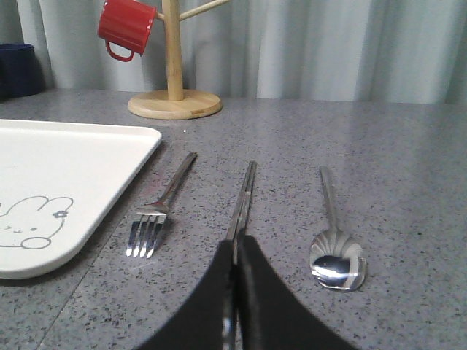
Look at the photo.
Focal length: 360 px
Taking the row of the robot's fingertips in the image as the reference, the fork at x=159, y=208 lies above it.
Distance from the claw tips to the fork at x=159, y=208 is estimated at 0.19 m.
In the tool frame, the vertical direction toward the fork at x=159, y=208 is down.
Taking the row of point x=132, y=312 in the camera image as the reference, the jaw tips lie above it.
